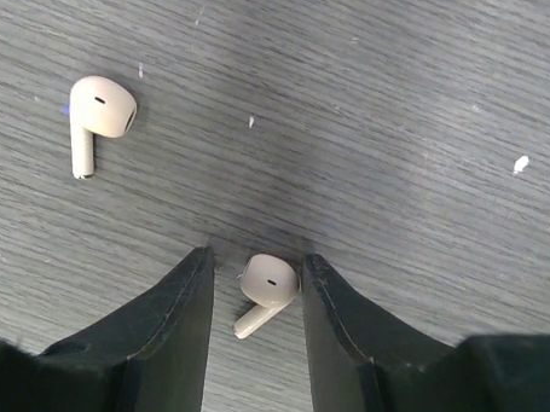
[INFO] estimated depth of pixel (319, 238) (cm): 15
[INFO] pixel (386, 174)/pixel (311, 347) farther from lens: pixel (386, 174)
[INFO] pixel (517, 69) distance to camera (cm): 13
[INFO] pixel (410, 224) camera range (cm): 15
[INFO] distance pixel (311, 347) to pixel (410, 224) (cm): 5
[INFO] camera range to pixel (346, 44) (cm): 13
[INFO] camera-to-pixel (145, 175) distance (cm): 14
